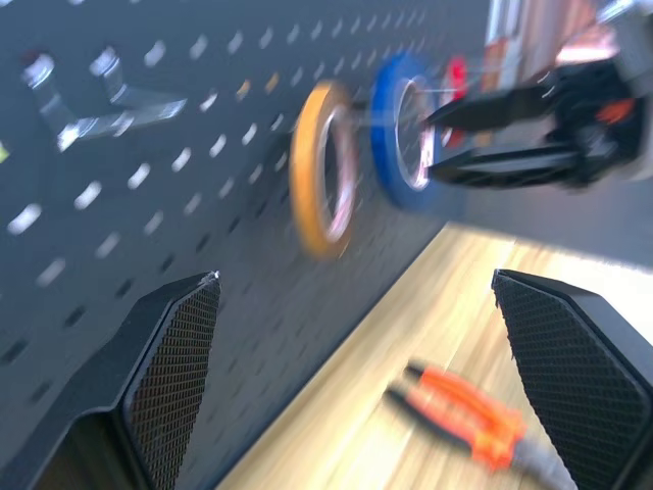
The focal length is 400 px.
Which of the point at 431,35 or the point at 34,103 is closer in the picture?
the point at 34,103

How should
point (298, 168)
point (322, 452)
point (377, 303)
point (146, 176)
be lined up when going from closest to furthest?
point (146, 176)
point (298, 168)
point (322, 452)
point (377, 303)

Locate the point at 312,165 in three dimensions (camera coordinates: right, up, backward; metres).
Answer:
(-0.006, 0.039, -0.193)

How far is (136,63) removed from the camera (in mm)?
152

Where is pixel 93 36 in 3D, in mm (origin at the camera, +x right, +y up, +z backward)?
(-80, 73, -137)

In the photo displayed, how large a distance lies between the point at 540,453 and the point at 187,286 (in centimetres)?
30.5

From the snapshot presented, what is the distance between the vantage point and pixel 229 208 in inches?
8.43

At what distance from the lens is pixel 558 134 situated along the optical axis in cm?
23.1

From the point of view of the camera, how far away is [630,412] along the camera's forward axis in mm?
60

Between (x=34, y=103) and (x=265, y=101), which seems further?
(x=265, y=101)

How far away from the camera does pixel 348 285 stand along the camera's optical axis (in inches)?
14.85

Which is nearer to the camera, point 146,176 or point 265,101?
point 146,176

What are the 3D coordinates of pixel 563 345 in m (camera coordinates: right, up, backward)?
(0.045, -0.019, -0.076)

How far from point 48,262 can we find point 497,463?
30.7 cm

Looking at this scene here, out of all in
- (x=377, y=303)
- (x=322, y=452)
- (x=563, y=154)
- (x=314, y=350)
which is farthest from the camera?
(x=377, y=303)

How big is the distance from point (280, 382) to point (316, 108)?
221mm

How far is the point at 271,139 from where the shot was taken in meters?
0.227

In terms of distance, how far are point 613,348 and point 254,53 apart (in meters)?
0.196

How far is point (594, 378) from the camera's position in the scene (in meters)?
0.067

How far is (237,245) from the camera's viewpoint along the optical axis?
0.227 metres

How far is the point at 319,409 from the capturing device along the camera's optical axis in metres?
0.333

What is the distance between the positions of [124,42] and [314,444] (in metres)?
0.286

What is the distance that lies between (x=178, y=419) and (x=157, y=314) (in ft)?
0.064
